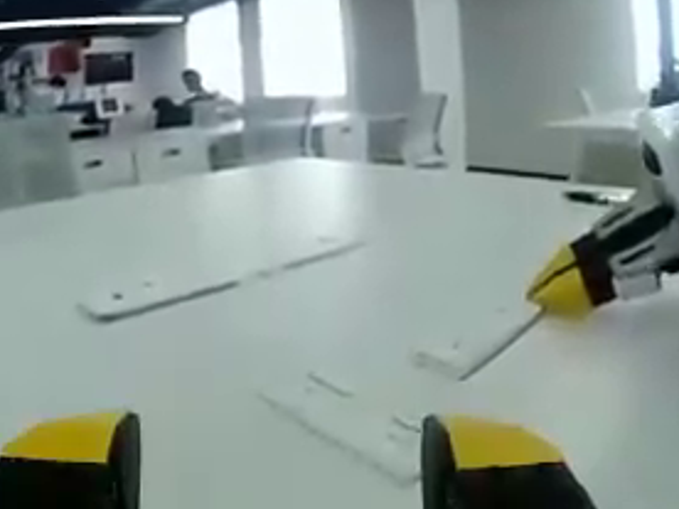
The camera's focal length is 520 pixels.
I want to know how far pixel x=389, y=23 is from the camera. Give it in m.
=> 4.73
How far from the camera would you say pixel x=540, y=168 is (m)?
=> 5.04
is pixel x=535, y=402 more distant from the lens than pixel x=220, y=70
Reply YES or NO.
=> NO
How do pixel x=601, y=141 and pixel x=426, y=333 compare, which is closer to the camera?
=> pixel x=426, y=333
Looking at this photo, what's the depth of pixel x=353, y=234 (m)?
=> 0.62
